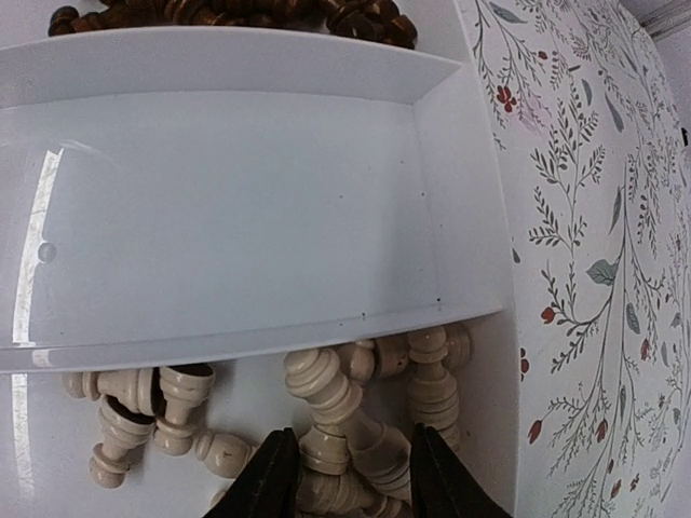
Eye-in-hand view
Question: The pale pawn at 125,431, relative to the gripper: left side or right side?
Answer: Left, judging by the image.

